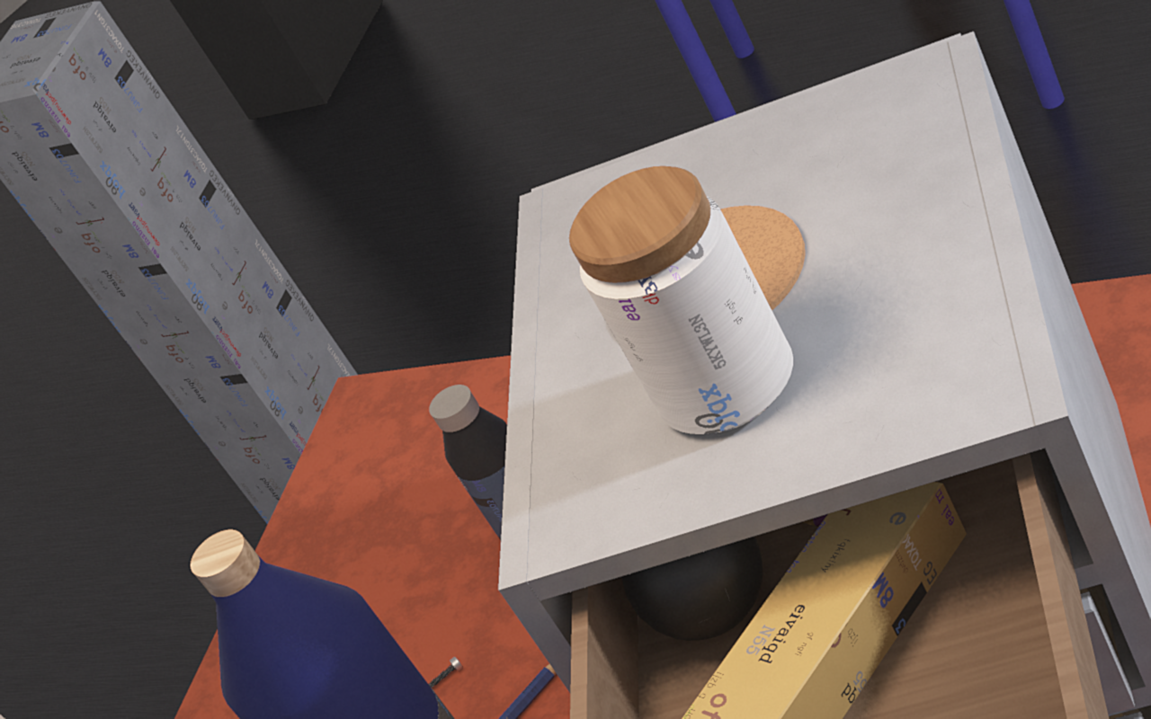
Input: How far back from the lens is point (617, 426)?
Output: 101.1 centimetres.
Input: what depth is the bolt seen at (444, 673) at
Output: 136.6 centimetres.
Input: Need depth of point (236, 13) from the camera.
Output: 333.8 centimetres.
Input: Find which of point (794, 185) and the jar seen at (681, 300) lies farther from the camera.
Output: Point (794, 185).
Input: I need the actual distance from the bolt seen at (444, 673) to the jar seen at (681, 300), not the on-screen one.
Output: 52.0 centimetres.
Input: what depth is point (520, 376) at
Output: 107.2 centimetres.
Input: Which one's nearer, point (803, 281) or point (484, 4)?
Output: Point (803, 281).
